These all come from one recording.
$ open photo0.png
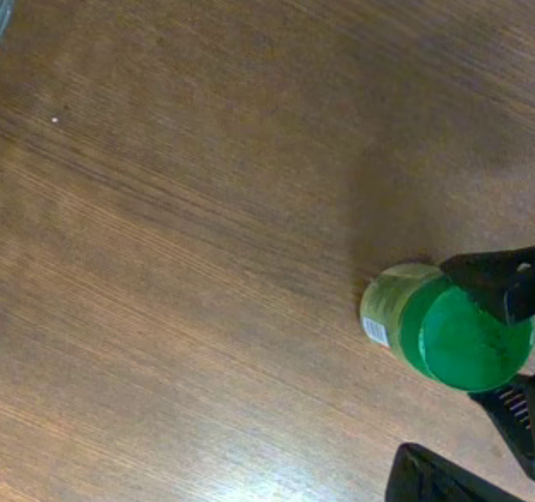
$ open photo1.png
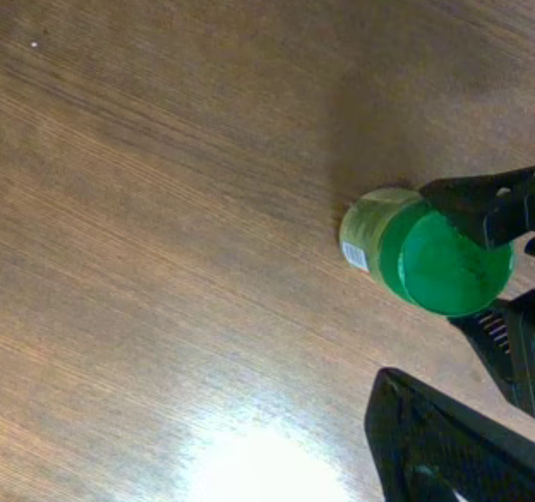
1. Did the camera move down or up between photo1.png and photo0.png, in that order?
up
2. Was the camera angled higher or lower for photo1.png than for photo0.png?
lower
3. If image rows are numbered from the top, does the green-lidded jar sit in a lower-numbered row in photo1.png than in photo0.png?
yes
